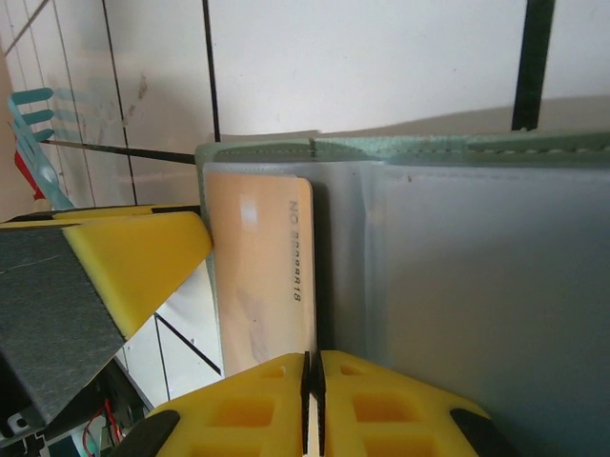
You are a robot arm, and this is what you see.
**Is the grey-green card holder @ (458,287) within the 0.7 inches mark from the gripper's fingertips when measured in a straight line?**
no

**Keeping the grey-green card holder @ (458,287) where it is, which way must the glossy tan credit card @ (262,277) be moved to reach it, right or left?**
right

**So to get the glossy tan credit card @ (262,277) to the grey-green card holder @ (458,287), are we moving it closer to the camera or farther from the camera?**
closer

